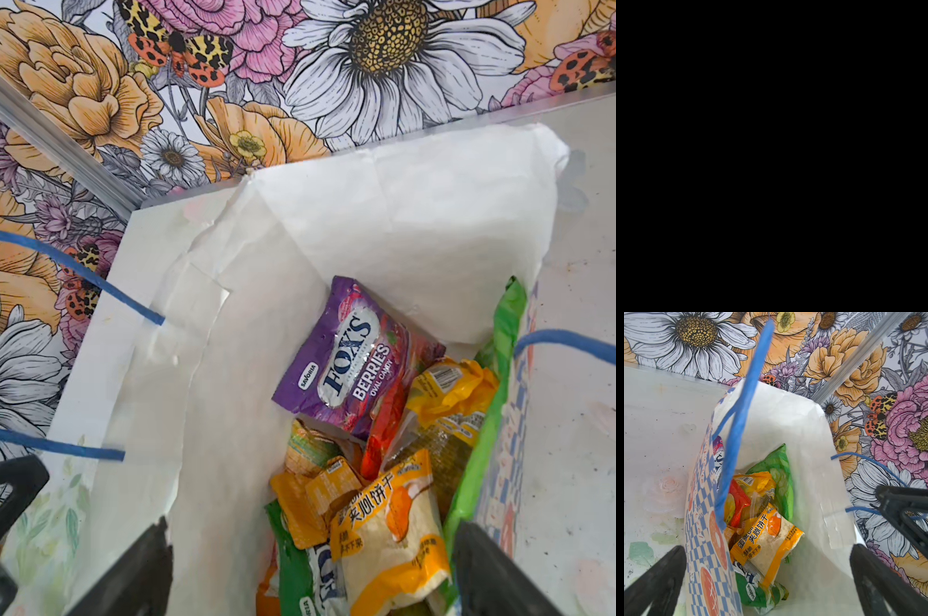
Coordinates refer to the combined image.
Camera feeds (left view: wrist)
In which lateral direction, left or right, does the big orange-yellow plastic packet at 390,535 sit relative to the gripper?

right

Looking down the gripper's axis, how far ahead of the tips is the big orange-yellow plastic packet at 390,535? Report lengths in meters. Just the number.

0.100

